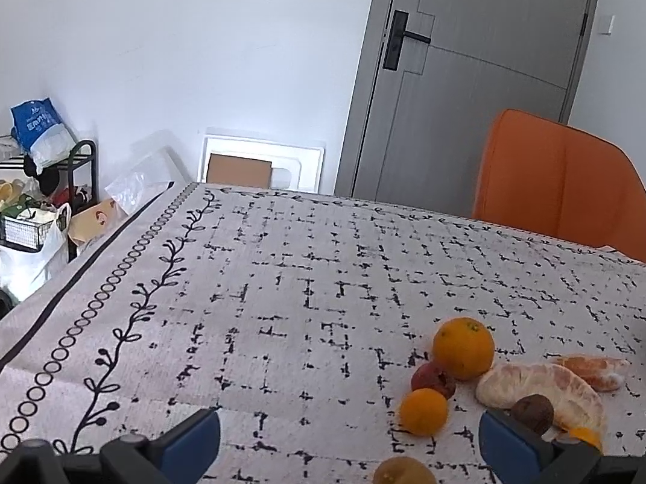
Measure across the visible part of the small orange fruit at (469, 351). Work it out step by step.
Real size ≈ 3.9 cm
Edges: (440, 327), (489, 368)
Apparent size = √((489 - 440)² + (368 - 327)²) = 64 px
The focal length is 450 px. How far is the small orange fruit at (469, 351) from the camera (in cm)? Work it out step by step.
Distance from the camera = focal length · real size / apparent size = 450 · 3.9 / 64 = 27.4 cm
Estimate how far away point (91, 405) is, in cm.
18.7
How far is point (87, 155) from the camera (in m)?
1.461
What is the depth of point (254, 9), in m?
1.310
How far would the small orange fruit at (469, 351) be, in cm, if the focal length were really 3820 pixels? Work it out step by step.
Distance from the camera = focal length · real size / apparent size = 3820 · 3.9 / 64 = 232.8 cm
